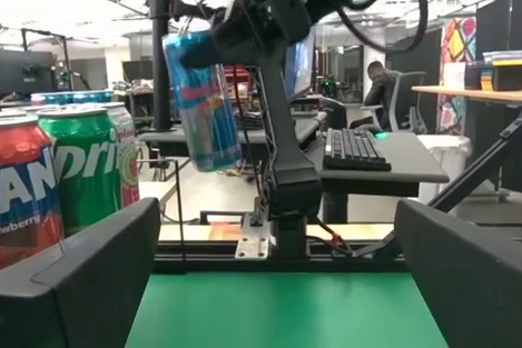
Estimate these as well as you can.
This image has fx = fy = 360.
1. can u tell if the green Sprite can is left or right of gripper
Left
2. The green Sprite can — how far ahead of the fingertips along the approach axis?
16.7 cm
